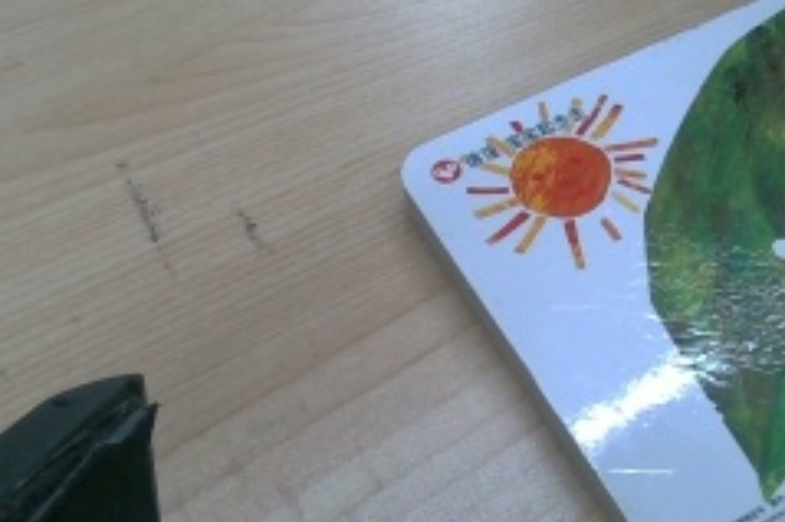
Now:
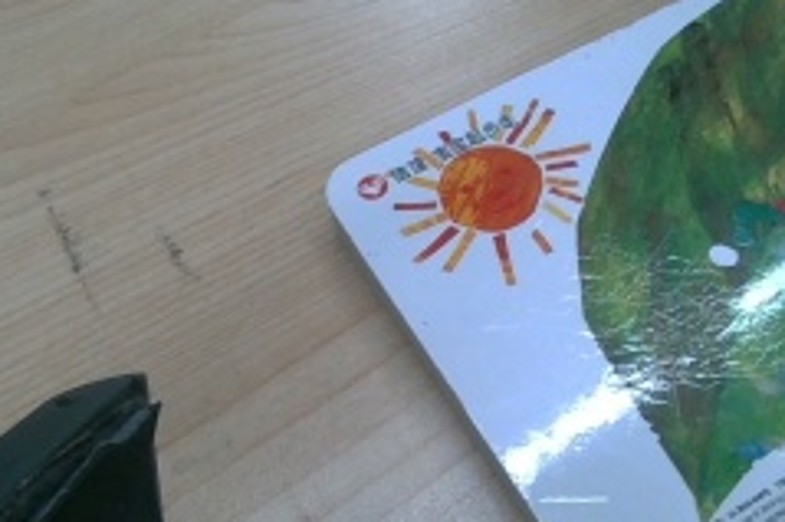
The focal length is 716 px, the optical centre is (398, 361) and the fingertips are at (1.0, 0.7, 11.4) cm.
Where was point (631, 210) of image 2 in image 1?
[697, 202]
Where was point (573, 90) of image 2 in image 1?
[641, 87]
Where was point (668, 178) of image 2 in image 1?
[733, 174]
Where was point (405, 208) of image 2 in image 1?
[478, 192]
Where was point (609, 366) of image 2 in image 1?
[675, 348]
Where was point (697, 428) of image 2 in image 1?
[761, 410]
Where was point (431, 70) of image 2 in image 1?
[499, 63]
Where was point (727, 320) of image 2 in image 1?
out of view
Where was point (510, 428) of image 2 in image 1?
[580, 402]
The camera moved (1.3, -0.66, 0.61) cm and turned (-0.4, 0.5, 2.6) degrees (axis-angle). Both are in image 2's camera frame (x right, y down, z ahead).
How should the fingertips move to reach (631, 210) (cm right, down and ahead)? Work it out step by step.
Match in image 1: (697, 202)
Lens distortion: small
Corrected for the turn = (697, 202) rotated by (0.4, -0.5, -2.6) degrees = (683, 184)
Disparity in x = 683 − 631 = 52 px
Pixels from centre = 683 − 398 = 285 px
Depth = (focal length × move right − pixels from centre × move ahead) ÷ disparity = (716 × 1.3 − 285 × 0.61) ÷ 52 = (930.8 − 173.85) ÷ 52 = 756.95 ÷ 52 = 14.6 cm
Right of the camera = (x − centre x) × depth ÷ focal length = (631 − 398) × 14.6 ÷ 716 = 4.8 cm
Down from the camera = (y − centre y) × depth ÷ focal length = (210 − 361) × 14.6 ÷ 716 = -3.1 cm
From the fingertips = (right, down, depth) − fingertips = (4.8, -3.1, 14.6) − (1.0, 0.7, 11.4) = (3.8, -3.8, 3.2) cm
Between the fingers? no
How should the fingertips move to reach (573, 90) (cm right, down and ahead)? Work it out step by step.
Match in image 1: (641, 87)
Lens distortion: small
Corrected for the turn = (641, 87) rotated by (0.4, -0.5, -2.6) degrees = (622, 71)
Disparity in x = 622 − 573 = 49 px
Pixels from centre = 622 − 398 = 224 px
Depth = (focal length × move right − pixels from centre × move ahead) ÷ disparity = (716 × 1.3 − 224 × 0.61) ÷ 49 = (930.8 − 136.64) ÷ 49 = 794.16 ÷ 49 = 16.2 cm
Right of the camera = (x − centre x) × depth ÷ focal length = (573 − 398) × 16.2 ÷ 716 = 4.0 cm
Down from the camera = (y − centre y) × depth ÷ focal length = (90 − 361) × 16.2 ÷ 716 = -6.1 cm
From the fingertips = (right, down, depth) − fingertips = (4.0, -6.1, 16.2) − (1.0, 0.7, 11.4) = (3.0, -6.8, 4.8) cm
Between the fingers? no
